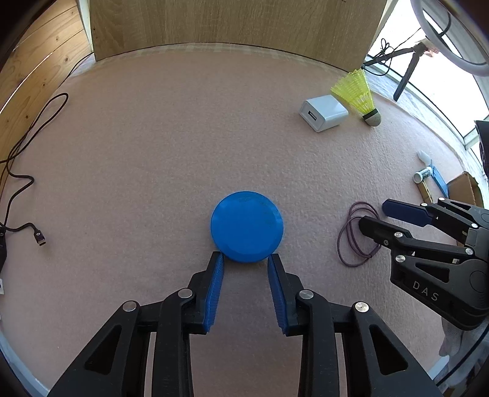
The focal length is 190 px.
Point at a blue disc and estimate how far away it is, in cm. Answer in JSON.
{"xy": [247, 223], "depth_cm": 11.9}
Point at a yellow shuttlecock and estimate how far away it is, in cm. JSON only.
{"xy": [352, 89], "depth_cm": 17.9}
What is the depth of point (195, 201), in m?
0.139
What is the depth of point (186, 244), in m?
0.128
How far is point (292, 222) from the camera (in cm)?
14.4
